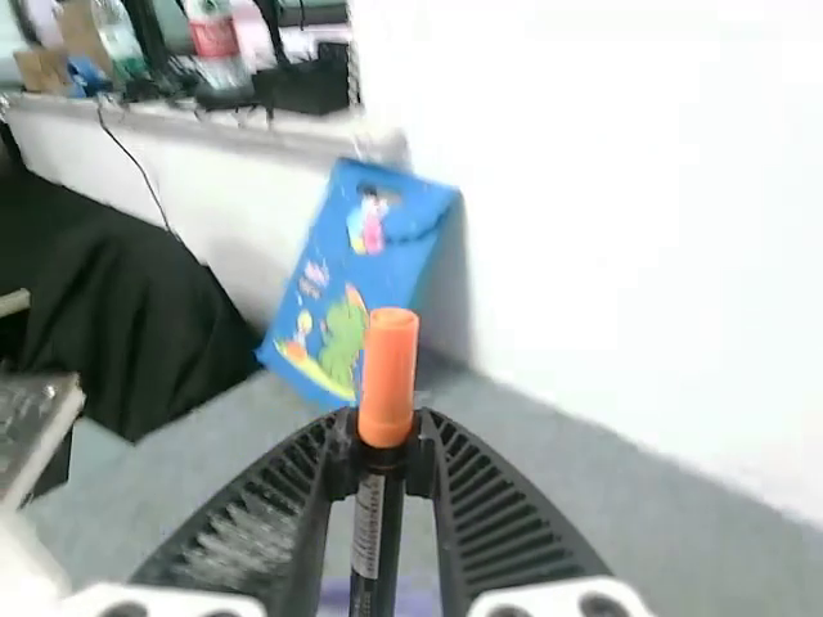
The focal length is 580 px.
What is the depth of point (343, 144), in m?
0.679
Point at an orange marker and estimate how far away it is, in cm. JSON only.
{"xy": [387, 401], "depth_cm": 11.7}
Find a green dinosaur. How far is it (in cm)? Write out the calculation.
Location: (347, 318)
Edge pixels: (334, 382), (349, 301)
Span in pixels = √((349 − 334)² + (382 − 301)²) = 82 px
Physical span ≈ 9.0 cm
Distance from the camera = focal length × physical span ÷ span in pixels = 580 × 9.0 ÷ 82 = 63.7 cm
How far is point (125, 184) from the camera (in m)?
1.371
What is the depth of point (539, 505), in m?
0.094
